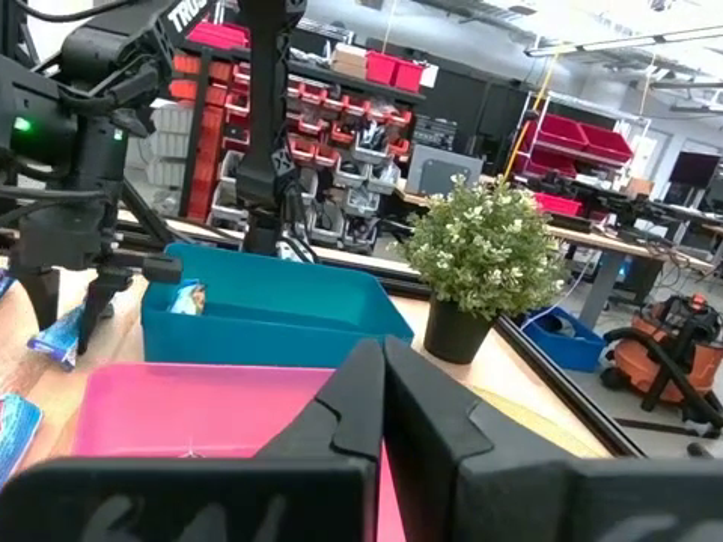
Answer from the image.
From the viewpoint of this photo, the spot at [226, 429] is 1.1 feet away.
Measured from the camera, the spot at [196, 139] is 7.5 feet away.
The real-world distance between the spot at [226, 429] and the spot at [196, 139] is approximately 7.2 feet.
